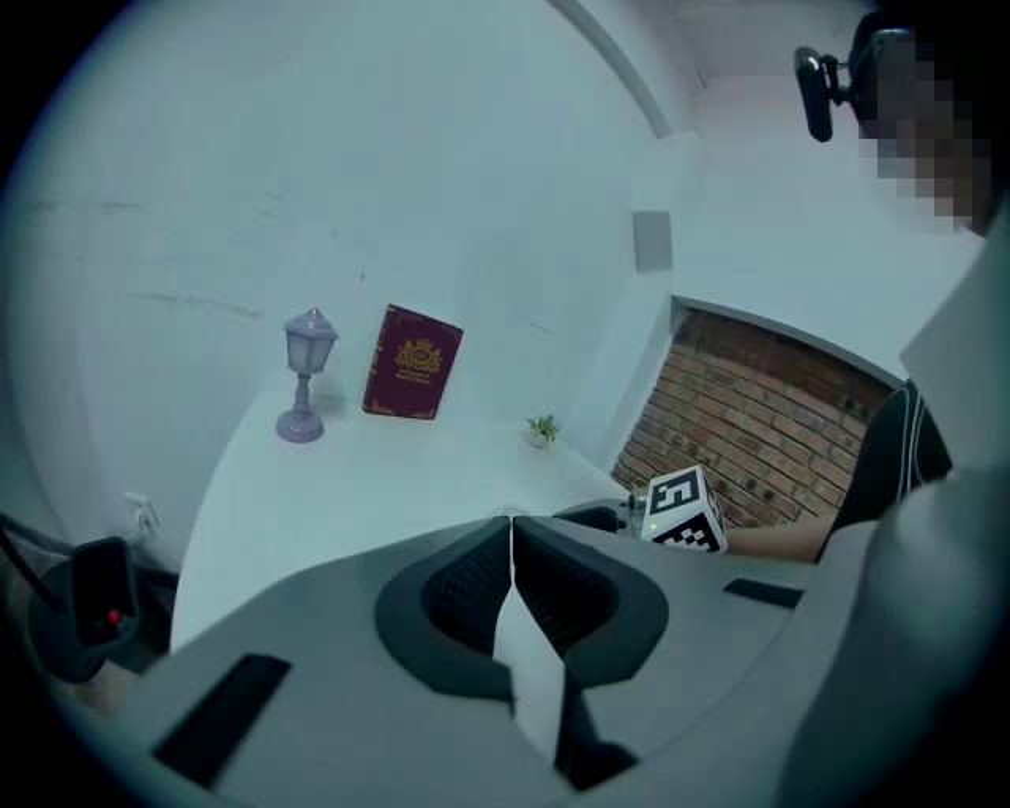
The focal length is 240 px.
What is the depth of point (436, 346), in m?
0.478
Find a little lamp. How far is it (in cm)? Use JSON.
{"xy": [310, 332], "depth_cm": 24.5}
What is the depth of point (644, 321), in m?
0.789
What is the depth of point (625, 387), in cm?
82.3
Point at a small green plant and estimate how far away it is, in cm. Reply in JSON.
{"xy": [542, 425], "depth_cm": 62.1}
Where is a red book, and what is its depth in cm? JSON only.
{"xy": [415, 349], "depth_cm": 45.6}
